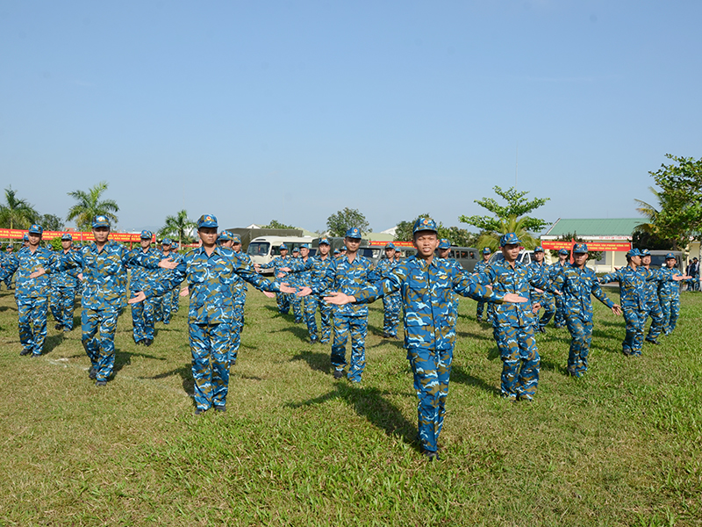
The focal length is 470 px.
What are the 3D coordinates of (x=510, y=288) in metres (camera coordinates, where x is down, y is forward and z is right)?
(0.33, 6.27, 2.12)

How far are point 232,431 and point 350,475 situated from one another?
155cm

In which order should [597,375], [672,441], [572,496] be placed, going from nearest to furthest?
[572,496], [672,441], [597,375]

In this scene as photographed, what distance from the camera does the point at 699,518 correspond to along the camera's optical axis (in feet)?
12.4

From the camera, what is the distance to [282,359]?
894 centimetres

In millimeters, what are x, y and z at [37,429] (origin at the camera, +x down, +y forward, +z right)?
(1865, 5320, -3537)

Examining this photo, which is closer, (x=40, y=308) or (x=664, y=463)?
(x=664, y=463)

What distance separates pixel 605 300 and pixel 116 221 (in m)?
39.3

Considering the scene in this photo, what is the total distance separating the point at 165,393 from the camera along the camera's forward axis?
21.6 ft

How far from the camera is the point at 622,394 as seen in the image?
22.2 feet

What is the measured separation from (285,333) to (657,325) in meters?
8.86

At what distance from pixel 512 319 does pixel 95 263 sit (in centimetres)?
597

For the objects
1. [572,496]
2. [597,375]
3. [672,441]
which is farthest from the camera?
[597,375]

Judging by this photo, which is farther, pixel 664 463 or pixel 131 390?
pixel 131 390

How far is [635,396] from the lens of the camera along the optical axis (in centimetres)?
663

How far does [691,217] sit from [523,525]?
26.6 metres

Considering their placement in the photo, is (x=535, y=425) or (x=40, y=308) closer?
(x=535, y=425)

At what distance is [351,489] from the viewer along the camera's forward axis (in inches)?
161

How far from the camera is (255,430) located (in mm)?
5223

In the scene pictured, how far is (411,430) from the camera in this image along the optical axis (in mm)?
5301

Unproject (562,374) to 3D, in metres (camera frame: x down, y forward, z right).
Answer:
(1.88, 7.97, 3.58)

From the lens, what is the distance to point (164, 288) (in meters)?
6.13

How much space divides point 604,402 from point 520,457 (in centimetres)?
237
